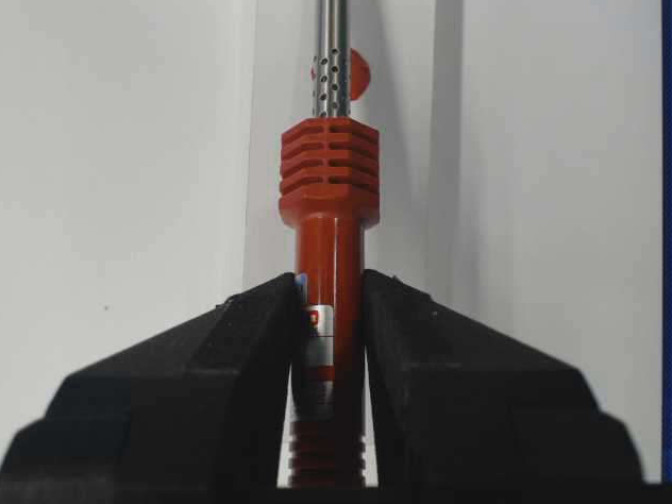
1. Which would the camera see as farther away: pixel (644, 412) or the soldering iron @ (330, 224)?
Of pixel (644, 412) and the soldering iron @ (330, 224), the one with the larger depth is pixel (644, 412).
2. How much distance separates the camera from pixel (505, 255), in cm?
The picture puts pixel (505, 255) at a depth of 22.7 centimeters.
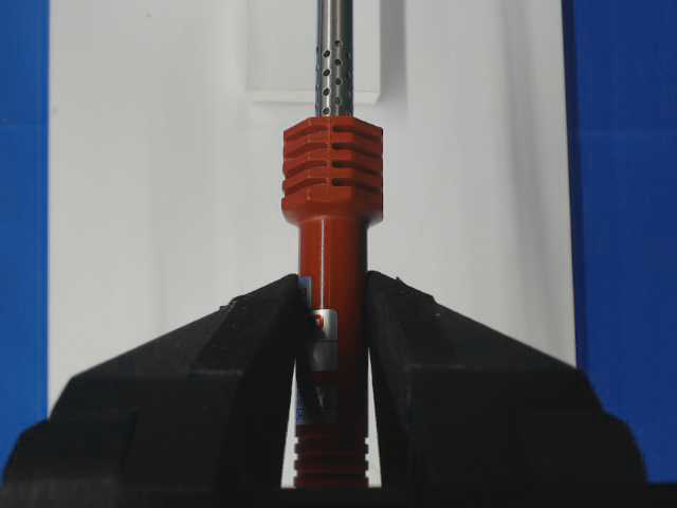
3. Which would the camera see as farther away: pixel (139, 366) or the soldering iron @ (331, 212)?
Of pixel (139, 366) and the soldering iron @ (331, 212), the one with the larger depth is the soldering iron @ (331, 212).
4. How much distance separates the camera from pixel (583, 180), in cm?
The picture puts pixel (583, 180) at a depth of 30.6 centimeters.
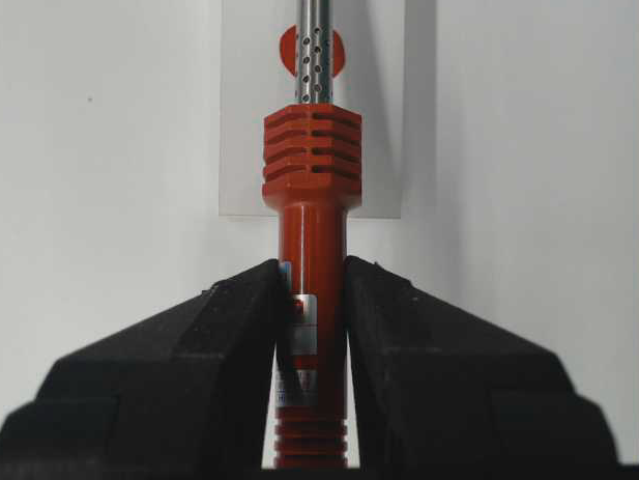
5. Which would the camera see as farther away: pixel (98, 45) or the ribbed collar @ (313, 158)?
Of pixel (98, 45) and the ribbed collar @ (313, 158), the one with the larger depth is pixel (98, 45).
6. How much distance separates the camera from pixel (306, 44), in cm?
The picture puts pixel (306, 44) at a depth of 16.5 centimeters.
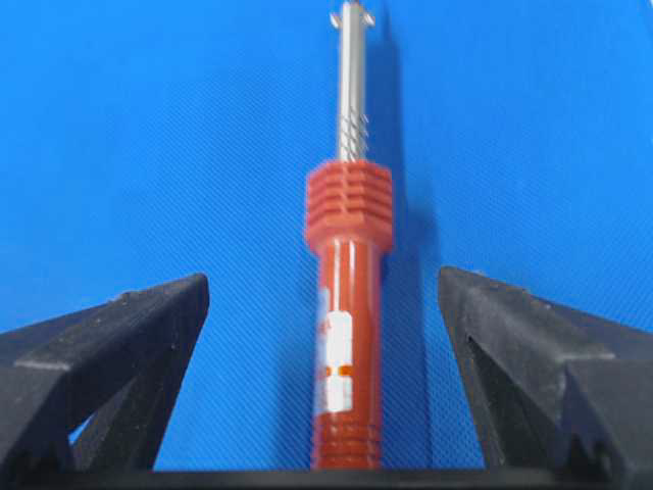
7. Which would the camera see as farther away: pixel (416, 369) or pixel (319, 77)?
Of pixel (416, 369) and pixel (319, 77), the one with the larger depth is pixel (319, 77).
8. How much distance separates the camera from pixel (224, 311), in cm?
The picture puts pixel (224, 311) at a depth of 18.4 centimeters.
